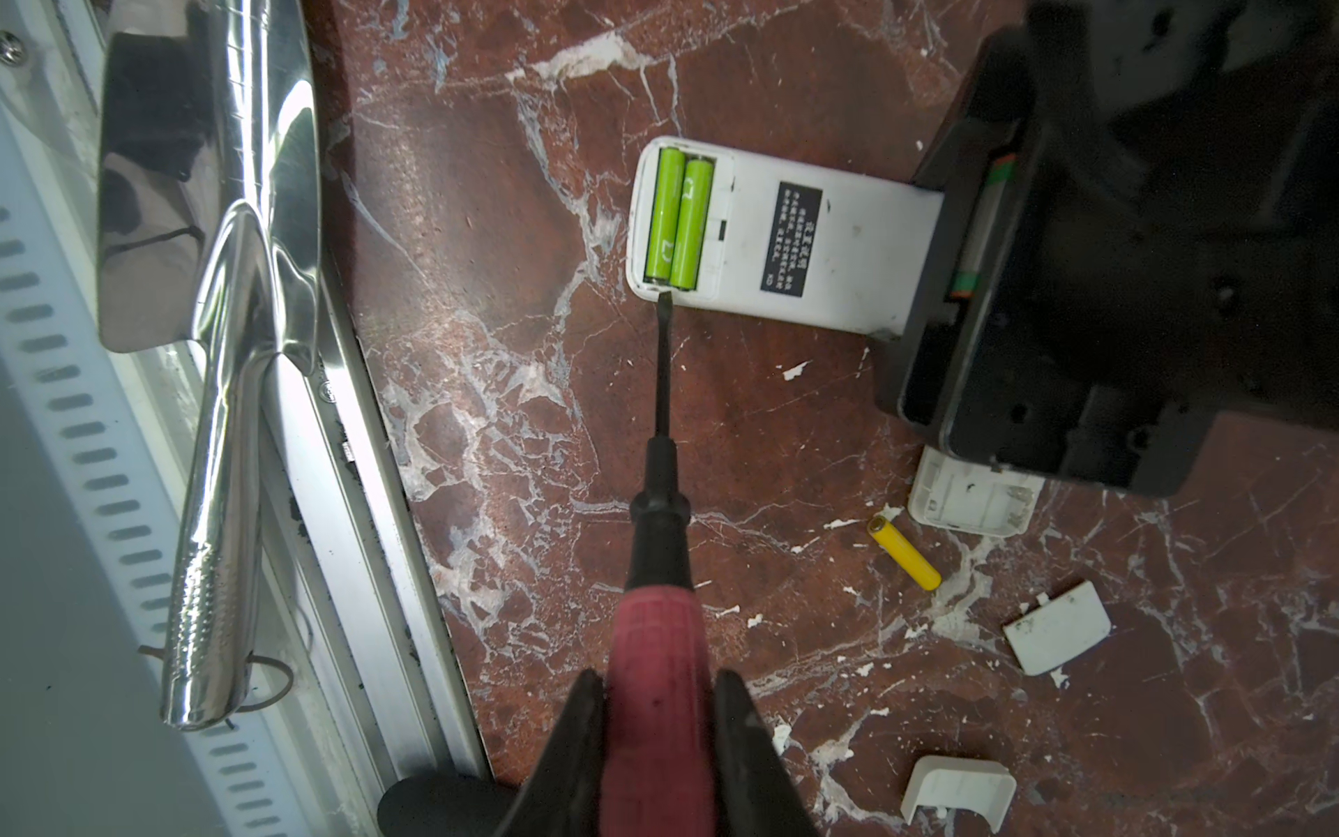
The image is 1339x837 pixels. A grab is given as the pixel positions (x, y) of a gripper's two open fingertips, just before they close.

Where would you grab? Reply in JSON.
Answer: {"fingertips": [[836, 503], [958, 593]]}

